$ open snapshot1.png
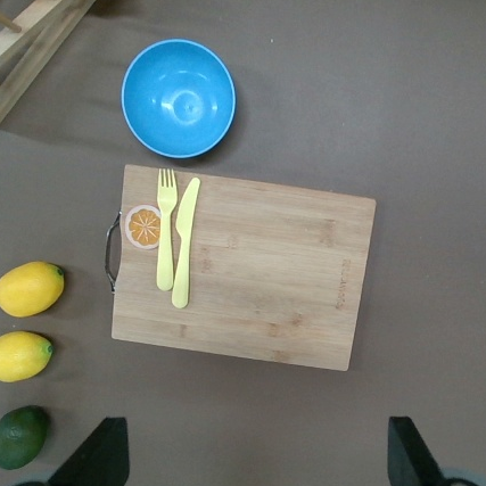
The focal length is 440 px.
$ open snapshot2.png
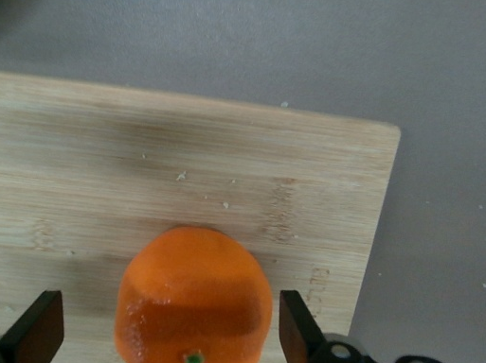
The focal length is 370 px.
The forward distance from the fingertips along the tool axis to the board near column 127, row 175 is 1.0in.
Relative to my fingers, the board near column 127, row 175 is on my left.
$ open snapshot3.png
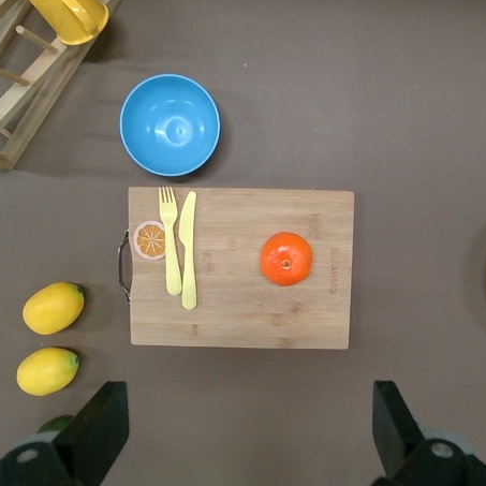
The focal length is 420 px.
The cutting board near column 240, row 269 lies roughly 17.7in from the fingertips.
